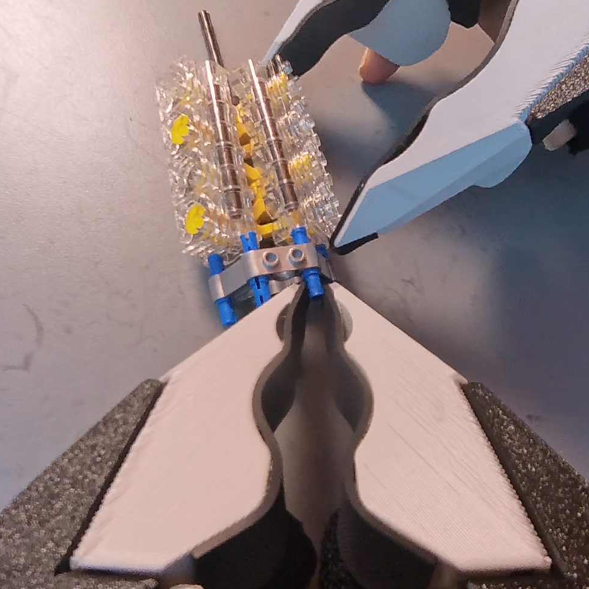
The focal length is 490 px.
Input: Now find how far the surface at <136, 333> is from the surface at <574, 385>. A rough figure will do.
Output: 6 inches
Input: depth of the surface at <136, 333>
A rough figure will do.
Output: 6 inches
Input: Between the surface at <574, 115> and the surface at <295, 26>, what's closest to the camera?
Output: the surface at <574, 115>
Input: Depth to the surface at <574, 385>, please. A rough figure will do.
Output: 7 inches
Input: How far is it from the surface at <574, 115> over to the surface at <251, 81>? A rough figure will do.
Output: 4 inches
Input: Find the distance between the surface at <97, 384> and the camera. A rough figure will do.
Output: 6 inches
